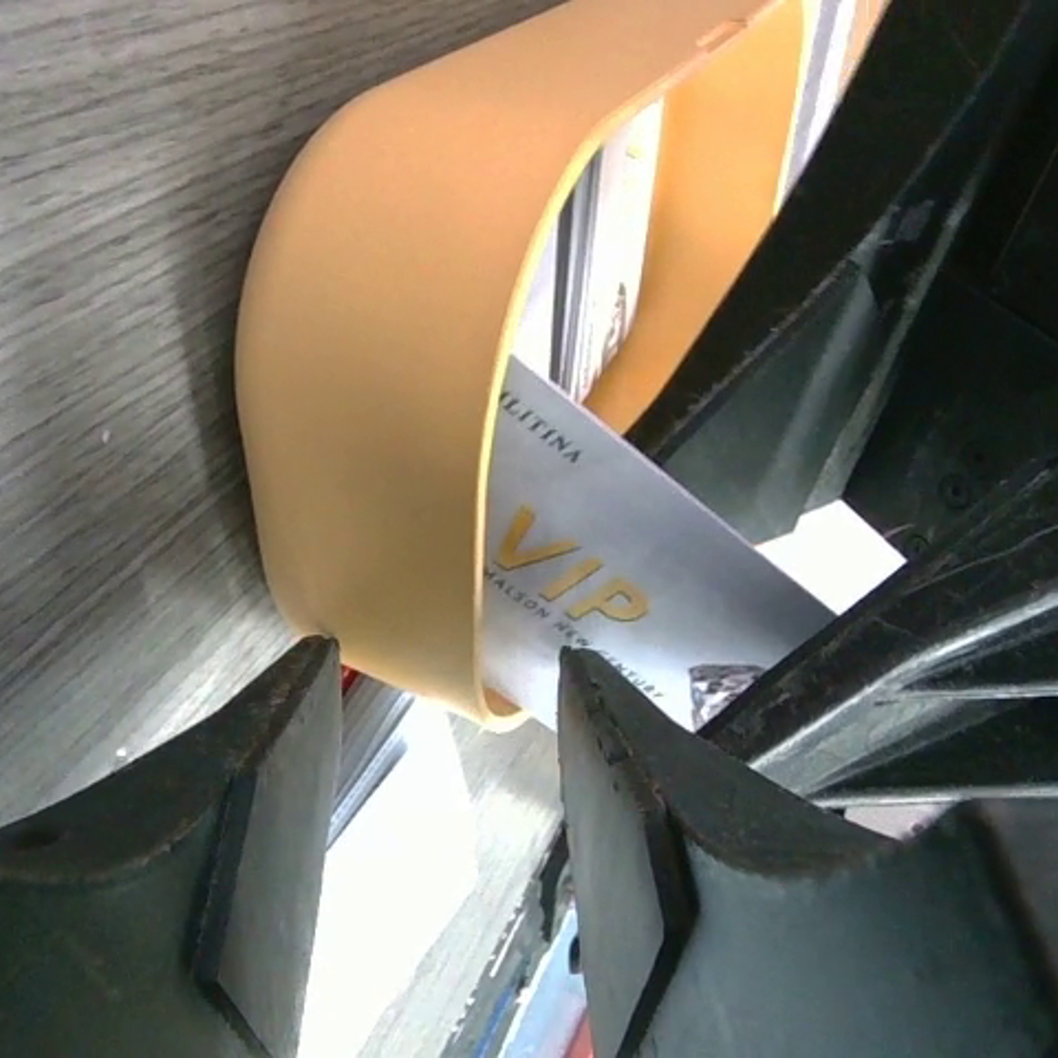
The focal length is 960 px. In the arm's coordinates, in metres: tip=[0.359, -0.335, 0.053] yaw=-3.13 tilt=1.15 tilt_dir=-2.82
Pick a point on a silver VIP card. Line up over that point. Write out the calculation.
Silver VIP card: pixel (618, 591)
Going straight down, the gripper lands at: (265, 592)
Offset right in the picture: about 0.005 m
Offset up in the picture: about 0.015 m
Picture right, in the arm's axes = (cos(yaw), sin(yaw)) = (cos(-3.13), sin(-3.13)) = (-1.000, -0.012)
Picture up, in the arm's axes = (-sin(yaw), cos(yaw)) = (0.012, -1.000)
Move = offset right * picture right + offset up * picture up = 0.005 * (-1.000, -0.012) + 0.015 * (0.012, -1.000) = (-0.005, -0.015) m
Goal = tip + move = (0.359, -0.335) + (-0.005, -0.015) = (0.354, -0.350) m
Length of the move = sqrt((-0.005)^2 + (-0.015)^2) = 0.016 m
Lined up before moving (within 0.02 m)? 0.016 < 0.02, so yes
